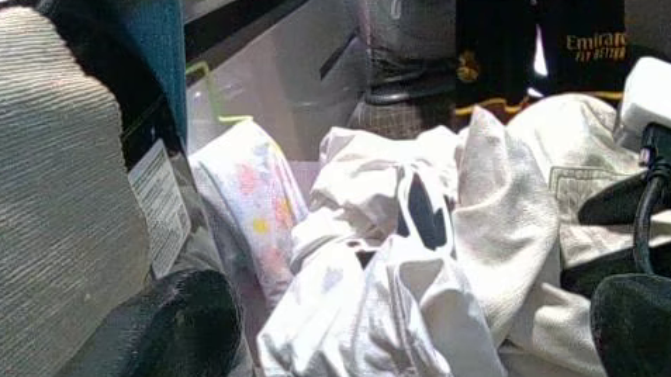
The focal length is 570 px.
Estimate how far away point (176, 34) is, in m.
0.28
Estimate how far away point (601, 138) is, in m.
0.40
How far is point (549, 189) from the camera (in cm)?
33.7
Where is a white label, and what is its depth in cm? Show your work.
Location: (151, 180)
Edge pixels: (147, 154), (175, 260)
Size in pixels = sqrt((175 - 147)^2 + (260 - 154)^2) = 110 px
True size ≈ 4.8 cm
Depth = focal length * true size / size in pixels = 570 * 4.8 / 110 = 24.9 cm
